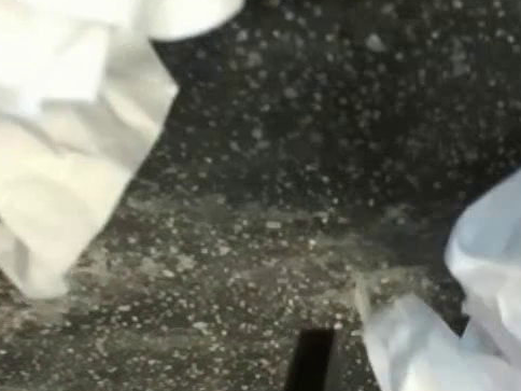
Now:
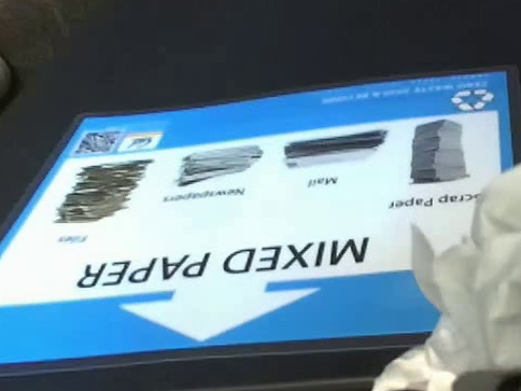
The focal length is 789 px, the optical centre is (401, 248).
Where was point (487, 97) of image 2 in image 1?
out of view
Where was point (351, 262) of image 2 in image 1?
out of view
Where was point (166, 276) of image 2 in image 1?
out of view
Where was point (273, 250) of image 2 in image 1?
out of view
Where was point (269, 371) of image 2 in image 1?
out of view
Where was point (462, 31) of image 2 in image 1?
out of view
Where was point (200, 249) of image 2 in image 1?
out of view
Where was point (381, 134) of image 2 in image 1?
out of view
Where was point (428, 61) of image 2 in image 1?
out of view
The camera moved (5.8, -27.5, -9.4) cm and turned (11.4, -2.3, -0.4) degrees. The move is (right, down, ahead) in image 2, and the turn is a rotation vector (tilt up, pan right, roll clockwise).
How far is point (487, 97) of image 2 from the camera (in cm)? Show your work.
Match in image 1: out of view, so can't triangulate
Estimated depth ~ 45.3 cm
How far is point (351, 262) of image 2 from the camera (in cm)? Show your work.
Match in image 1: out of view, so can't triangulate
Estimated depth ~ 36.0 cm
